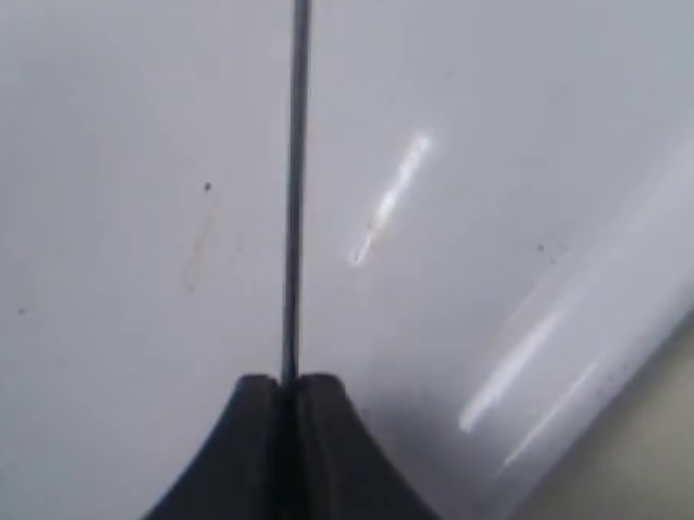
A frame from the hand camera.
Q: At what distance from the camera does the thin grey metal skewer near column 299, row 117 appear? Round it.
A: Roughly 14 cm.
Q: How far does the thin grey metal skewer near column 299, row 117 sit from the surface at column 393, row 142? Round it.
A: Roughly 2 cm.
Q: How far does the surface at column 311, row 495 lie from the point of view of this shot? Round it.
A: Roughly 9 cm.
Q: The surface at column 85, row 294 and the surface at column 149, row 490: distance? Round it.
A: Roughly 4 cm.
Q: depth from camera for the surface at column 302, row 186
Round it.
A: Roughly 14 cm.
Q: Let me know the depth of the surface at column 149, row 490. Round it.
A: Roughly 14 cm.
Q: How far is it from the surface at column 311, row 495 over to the surface at column 135, row 7? Round it.
A: Roughly 9 cm.
